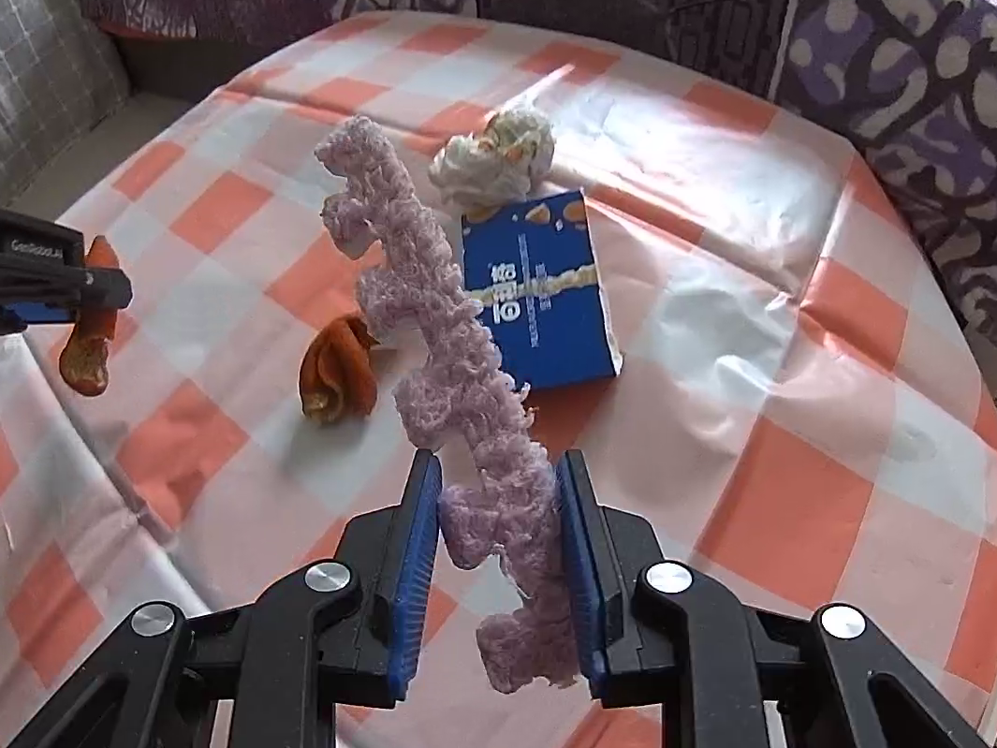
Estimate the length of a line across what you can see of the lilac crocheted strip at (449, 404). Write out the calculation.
Physical size ≈ 2.6 cm
Edges: (402, 422), (513, 382)
Apparent size = √((513 - 402)² + (422 - 382)²) = 118 px
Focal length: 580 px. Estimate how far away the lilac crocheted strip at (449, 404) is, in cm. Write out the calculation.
Depth = focal length · physical size / apparent size = 580 · 2.6 / 118 = 12.8 cm
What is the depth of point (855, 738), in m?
0.042
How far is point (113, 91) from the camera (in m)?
1.050
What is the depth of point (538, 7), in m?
0.417
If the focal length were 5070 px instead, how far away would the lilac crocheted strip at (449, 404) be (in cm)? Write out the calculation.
Depth = focal length · physical size / apparent size = 5070 · 2.6 / 118 = 111.7 cm
